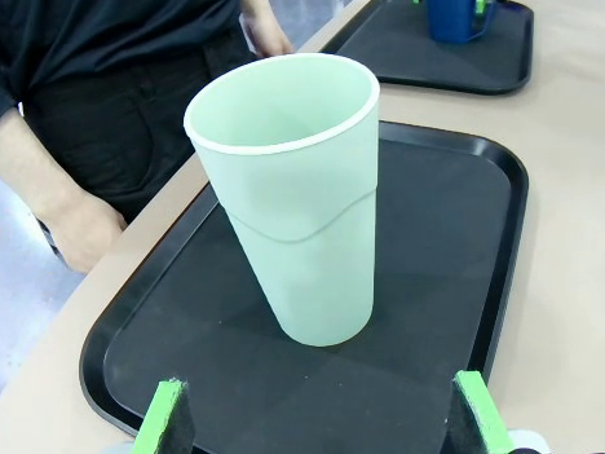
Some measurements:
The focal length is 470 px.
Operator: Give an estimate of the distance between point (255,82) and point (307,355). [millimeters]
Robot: Approximately 168 mm
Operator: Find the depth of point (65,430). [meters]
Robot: Approximately 0.276 m
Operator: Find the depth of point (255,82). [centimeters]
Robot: Approximately 23.0 cm
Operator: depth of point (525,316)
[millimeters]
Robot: Approximately 283 mm
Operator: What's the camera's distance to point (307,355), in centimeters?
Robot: Approximately 29.0 cm
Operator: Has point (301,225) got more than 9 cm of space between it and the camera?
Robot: Yep
